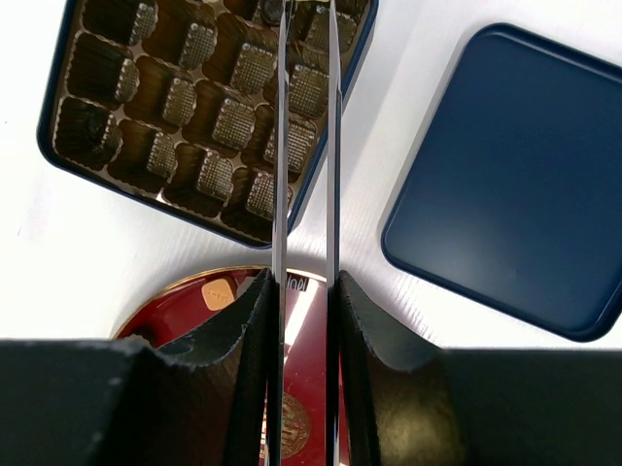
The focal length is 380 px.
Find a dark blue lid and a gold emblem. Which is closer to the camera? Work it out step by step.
Dark blue lid: pixel (506, 217), depth ≈ 28.5 cm
Gold emblem: pixel (296, 426), depth ≈ 32.9 cm
Comparison: 28.5 < 32.9
Answer: dark blue lid
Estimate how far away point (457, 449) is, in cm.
3.4
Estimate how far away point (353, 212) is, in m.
0.297
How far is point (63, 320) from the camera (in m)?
0.340
